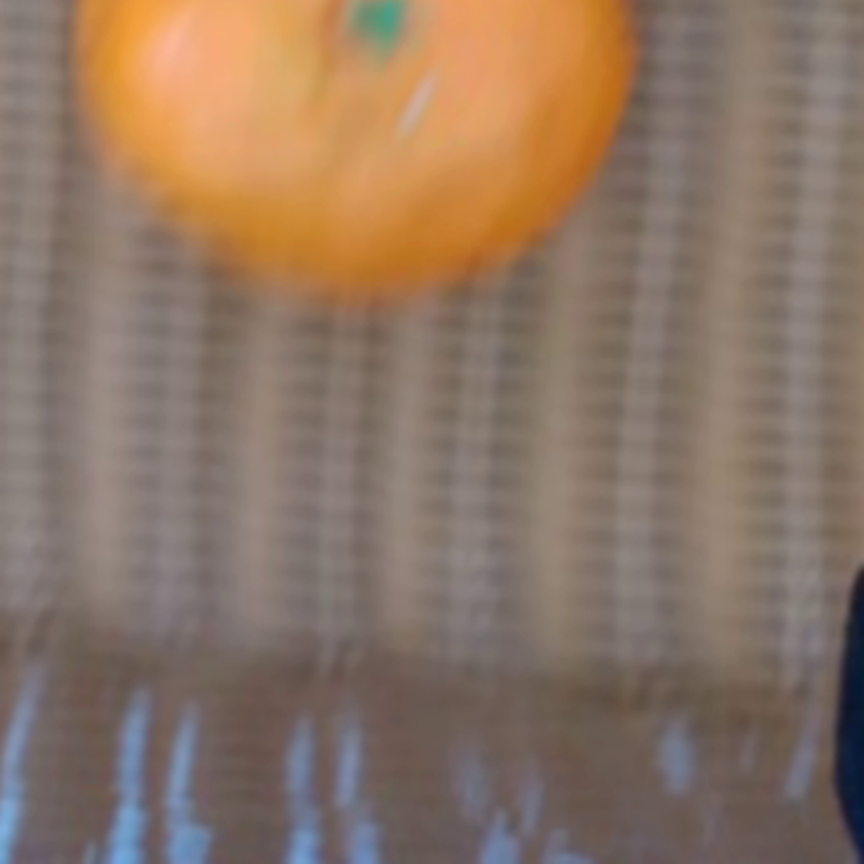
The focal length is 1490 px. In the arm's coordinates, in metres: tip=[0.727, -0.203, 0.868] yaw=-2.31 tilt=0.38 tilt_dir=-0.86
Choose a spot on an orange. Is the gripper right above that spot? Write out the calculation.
Orange: pixel (357, 41)
Where the gripper would land: (219, 457)
Gap right in the picture ≈ 0.015 m
Gap up in the picture ≈ 0.059 m
Picture right, in the arm's axes = (cos(yaw), sin(yaw)) = (cos(-2.31), sin(-2.31)) = (-0.674, -0.739)
Picture up, in the arm's axes = (-sin(yaw), cos(yaw)) = (0.739, -0.674)
Move = gap right × picture right + gap up × picture up = 0.015 × (-0.674, -0.739) + 0.059 × (0.739, -0.674) = (0.033, -0.051) m
Target = tip + move = (0.727, -0.203) + (0.033, -0.051) = (0.760, -0.254) m
Length of the move = √(0.033² + (-0.051)²) = 0.061 m
Lined up (within 0.02 m)? 0.061 ≥ 0.02, so no
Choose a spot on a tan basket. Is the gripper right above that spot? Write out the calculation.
Tan basket: pixel (90, 551)
Where the gripper would land: (219, 457)
Gap right in the picture ≈ -0.020 m
Gap up in the picture ≈ -0.015 m
Picture right, in the arm's axes = (cos(yaw), sin(yaw)) = (cos(-2.31), sin(-2.31)) = (-0.674, -0.739)
Picture up, in the arm's axes = (-sin(yaw), cos(yaw)) = (0.739, -0.674)
Move = gap right × picture right + gap up × picture up = -0.020 × (-0.674, -0.739) + (-0.015) × (0.739, -0.674) = (0.002, 0.025) m
Target = tip + move = (0.727, -0.203) + (0.002, 0.025) = (0.729, -0.178) m
Length of the move = √(0.002² + 0.025²) = 0.025 m
Lined up (within 0.02 m)? 0.025 ≥ 0.02, so no
